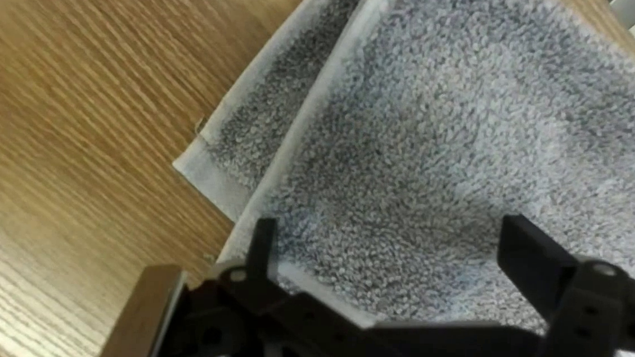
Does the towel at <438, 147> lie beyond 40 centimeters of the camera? No
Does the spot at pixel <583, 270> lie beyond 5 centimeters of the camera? Yes
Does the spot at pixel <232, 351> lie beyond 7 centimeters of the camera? Yes
